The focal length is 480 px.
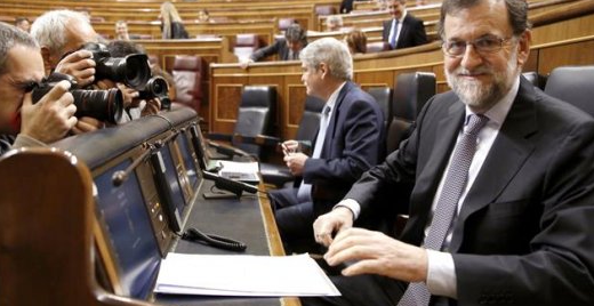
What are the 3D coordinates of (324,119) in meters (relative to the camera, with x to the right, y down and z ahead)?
(0.12, -0.15, 2.11)

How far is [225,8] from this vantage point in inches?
332

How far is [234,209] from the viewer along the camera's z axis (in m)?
1.29

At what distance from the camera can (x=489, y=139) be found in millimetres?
1048

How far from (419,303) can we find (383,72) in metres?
2.15

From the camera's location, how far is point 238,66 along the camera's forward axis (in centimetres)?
429

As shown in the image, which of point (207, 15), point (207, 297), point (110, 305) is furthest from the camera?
point (207, 15)

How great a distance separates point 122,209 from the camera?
0.73 metres

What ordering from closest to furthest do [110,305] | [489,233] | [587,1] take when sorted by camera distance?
[110,305] → [489,233] → [587,1]

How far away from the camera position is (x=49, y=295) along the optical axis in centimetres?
55

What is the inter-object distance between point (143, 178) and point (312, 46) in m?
1.38

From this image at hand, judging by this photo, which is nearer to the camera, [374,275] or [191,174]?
[374,275]

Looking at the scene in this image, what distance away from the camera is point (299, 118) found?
12.2 ft

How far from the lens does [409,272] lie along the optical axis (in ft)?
2.60

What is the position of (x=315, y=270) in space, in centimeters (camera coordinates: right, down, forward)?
(3, 21, 86)

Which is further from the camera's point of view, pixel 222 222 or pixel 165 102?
pixel 165 102

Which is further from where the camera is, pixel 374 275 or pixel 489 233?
pixel 374 275

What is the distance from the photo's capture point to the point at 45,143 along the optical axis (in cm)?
81

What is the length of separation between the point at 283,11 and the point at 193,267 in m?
7.35

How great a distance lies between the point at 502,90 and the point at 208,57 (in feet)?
14.2

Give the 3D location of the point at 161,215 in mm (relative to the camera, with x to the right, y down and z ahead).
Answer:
(-266, 122, 945)

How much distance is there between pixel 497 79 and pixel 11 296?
931 millimetres

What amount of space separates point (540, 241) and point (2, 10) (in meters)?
7.70
